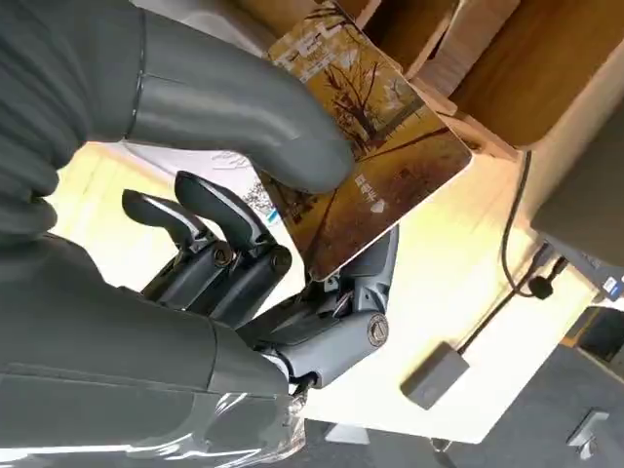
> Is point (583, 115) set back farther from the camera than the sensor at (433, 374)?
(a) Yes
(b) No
(b) No
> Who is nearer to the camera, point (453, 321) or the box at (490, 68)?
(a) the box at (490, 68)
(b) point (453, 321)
(a) the box at (490, 68)
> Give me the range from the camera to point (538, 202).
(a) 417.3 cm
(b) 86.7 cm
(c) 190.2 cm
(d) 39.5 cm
(d) 39.5 cm
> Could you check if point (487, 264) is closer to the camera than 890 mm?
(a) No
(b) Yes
(b) Yes
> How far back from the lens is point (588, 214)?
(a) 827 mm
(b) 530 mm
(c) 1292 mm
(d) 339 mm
(d) 339 mm
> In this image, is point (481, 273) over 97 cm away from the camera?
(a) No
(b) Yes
(a) No
